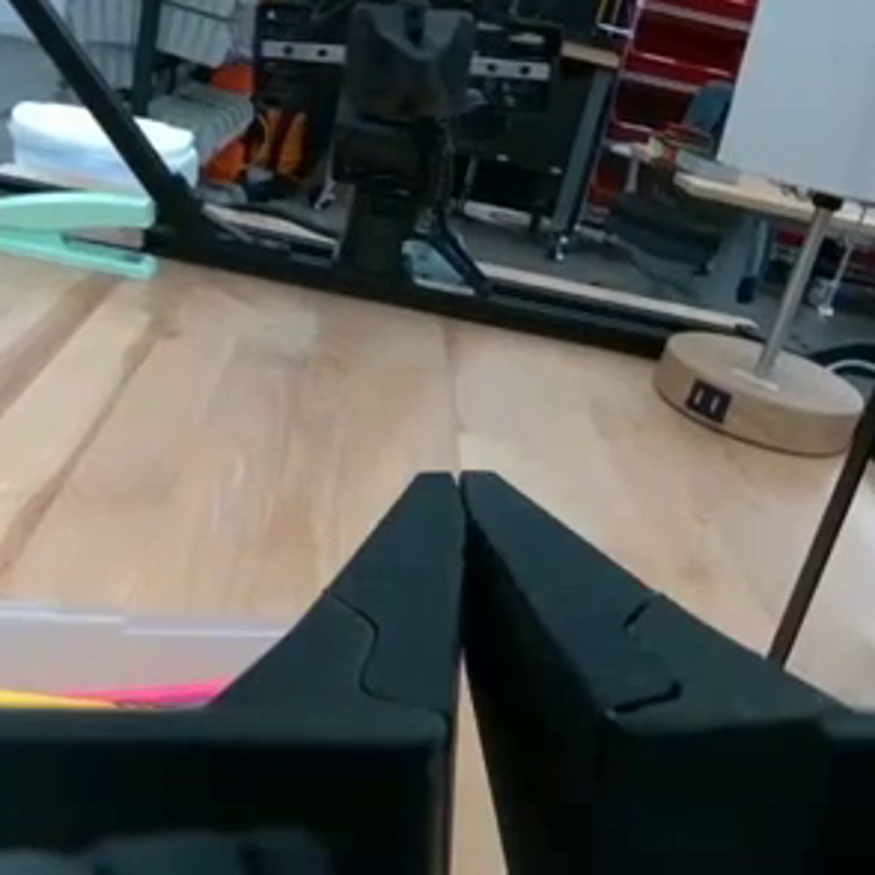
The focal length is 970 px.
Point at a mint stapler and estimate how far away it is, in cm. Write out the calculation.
Pixel: (40, 221)
Endpoints: (70, 263), (77, 192)
Apparent size = √((77 − 70)² + (263 − 192)²) = 71 px
Physical size ≈ 5.0 cm
Distance from the camera = focal length × physical size / apparent size = 970 × 5.0 / 71 = 68.3 cm
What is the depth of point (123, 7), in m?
2.67
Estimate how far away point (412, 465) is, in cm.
51.0
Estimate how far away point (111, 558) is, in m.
0.38
